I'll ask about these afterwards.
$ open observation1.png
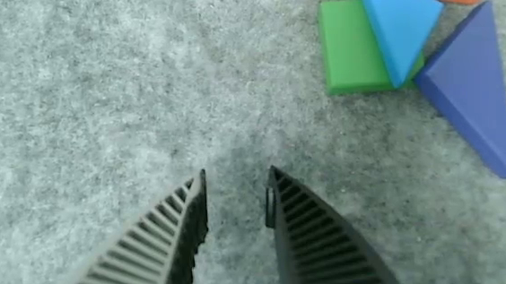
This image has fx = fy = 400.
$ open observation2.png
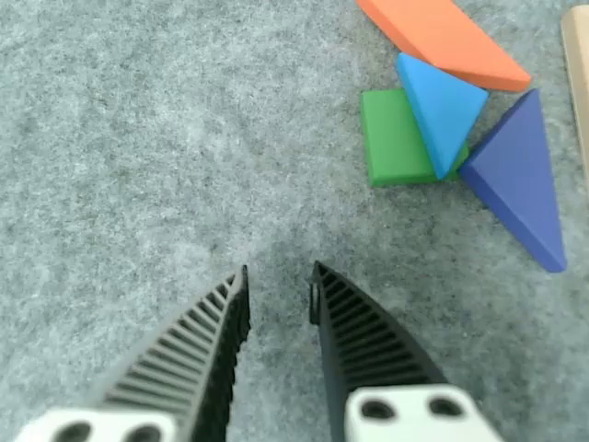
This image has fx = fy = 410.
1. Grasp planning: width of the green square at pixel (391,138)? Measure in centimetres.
1.9 cm
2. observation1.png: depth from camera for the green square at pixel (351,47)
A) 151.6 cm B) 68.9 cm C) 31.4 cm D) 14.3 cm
D
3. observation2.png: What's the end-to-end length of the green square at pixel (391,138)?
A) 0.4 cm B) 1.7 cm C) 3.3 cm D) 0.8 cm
C
